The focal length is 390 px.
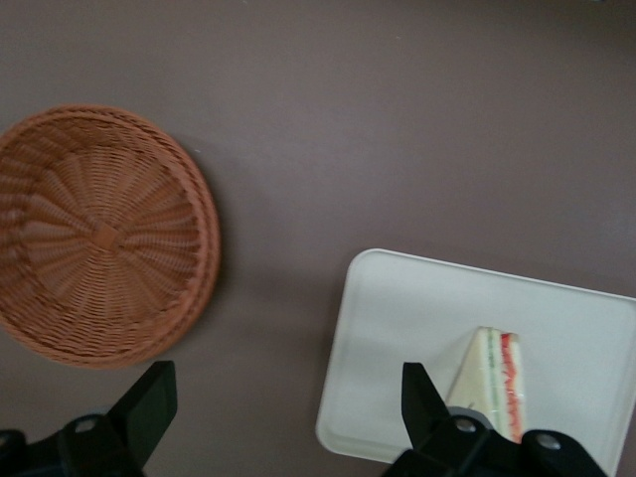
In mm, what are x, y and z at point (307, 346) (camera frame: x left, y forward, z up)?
(16, 483, -129)

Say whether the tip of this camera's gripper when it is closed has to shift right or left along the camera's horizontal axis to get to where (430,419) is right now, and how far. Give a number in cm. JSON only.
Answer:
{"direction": "right", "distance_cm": 4.4}

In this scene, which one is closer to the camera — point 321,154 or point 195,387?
point 321,154

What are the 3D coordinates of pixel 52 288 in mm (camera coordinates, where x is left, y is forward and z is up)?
(331, 471, -55)

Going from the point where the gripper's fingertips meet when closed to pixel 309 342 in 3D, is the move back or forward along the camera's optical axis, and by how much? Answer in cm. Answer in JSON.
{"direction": "forward", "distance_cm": 31.9}

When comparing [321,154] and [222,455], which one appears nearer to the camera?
[321,154]

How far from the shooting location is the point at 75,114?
1.334ft

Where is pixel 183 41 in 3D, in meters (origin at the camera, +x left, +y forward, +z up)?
(0.162, 0.453, 0.239)

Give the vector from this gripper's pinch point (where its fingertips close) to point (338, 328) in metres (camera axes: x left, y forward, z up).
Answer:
(-0.034, 0.314, -0.052)

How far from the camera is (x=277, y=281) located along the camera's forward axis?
47.6cm

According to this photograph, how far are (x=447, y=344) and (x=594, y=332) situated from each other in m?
0.180

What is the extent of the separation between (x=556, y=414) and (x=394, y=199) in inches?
13.37

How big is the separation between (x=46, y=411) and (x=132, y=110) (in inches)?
15.86

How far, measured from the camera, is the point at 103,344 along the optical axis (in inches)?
17.74

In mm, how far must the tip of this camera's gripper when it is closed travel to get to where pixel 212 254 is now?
276

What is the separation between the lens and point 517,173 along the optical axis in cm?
45.7

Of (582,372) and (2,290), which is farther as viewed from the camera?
(582,372)

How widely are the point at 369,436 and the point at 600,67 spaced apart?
52.3cm

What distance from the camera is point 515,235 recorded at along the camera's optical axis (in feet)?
1.523

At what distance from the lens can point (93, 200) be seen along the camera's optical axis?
1.504 ft

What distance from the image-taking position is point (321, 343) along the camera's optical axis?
0.482m

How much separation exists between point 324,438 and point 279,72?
45.6 cm

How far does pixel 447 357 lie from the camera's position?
0.478m

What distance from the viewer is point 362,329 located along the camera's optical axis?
1.567 feet

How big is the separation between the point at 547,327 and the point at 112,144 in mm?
568
